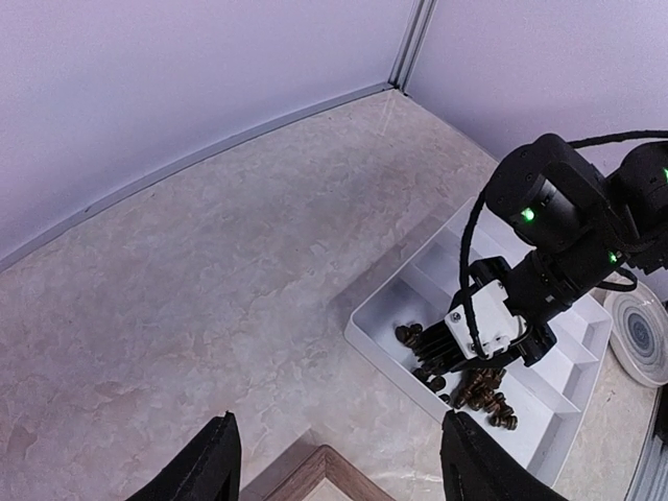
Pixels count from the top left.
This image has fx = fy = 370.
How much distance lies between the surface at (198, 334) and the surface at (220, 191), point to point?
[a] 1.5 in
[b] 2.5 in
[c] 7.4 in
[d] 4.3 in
c
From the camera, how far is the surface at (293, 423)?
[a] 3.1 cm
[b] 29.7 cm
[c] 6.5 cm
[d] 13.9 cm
b
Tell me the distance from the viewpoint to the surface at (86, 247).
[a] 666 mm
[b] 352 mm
b
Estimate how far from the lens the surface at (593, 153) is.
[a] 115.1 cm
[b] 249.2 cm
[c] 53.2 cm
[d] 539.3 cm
c
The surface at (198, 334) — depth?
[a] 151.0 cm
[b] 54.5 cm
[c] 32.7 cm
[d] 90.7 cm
c
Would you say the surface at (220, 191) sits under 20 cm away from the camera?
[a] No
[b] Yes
a
